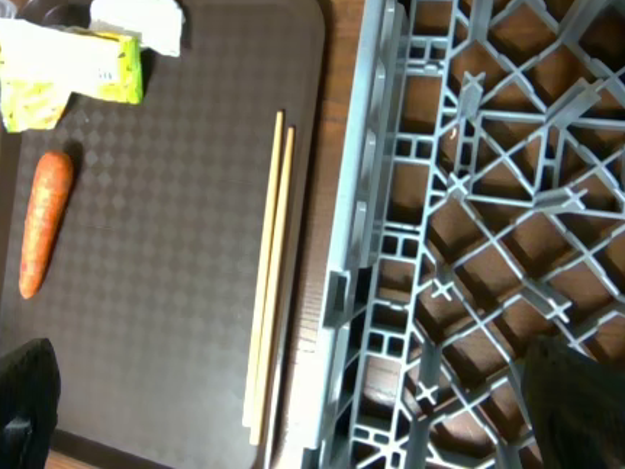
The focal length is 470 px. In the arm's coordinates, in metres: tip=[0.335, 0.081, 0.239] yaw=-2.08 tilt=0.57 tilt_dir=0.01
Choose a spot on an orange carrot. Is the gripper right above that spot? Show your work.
Orange carrot: pixel (54, 169)
Where the gripper would land: (404, 277)
Offset right in the picture ≈ -0.284 m
Offset up in the picture ≈ 0.083 m
Picture right, in the arm's axes = (cos(yaw), sin(yaw)) = (cos(-2.08), sin(-2.08)) = (-0.487, -0.873)
Picture up, in the arm's axes = (-sin(yaw), cos(yaw)) = (0.873, -0.487)
Move = offset right × picture right + offset up × picture up = -0.284 × (-0.487, -0.873) + 0.083 × (0.873, -0.487) = (0.211, 0.208) m
New position = tip + move = (0.335, 0.081) + (0.211, 0.208) = (0.546, 0.289) m
Distance to move = √(0.211² + 0.208²) = 0.296 m
Lined up (within 0.02 m)? 0.296 ≥ 0.02, so no
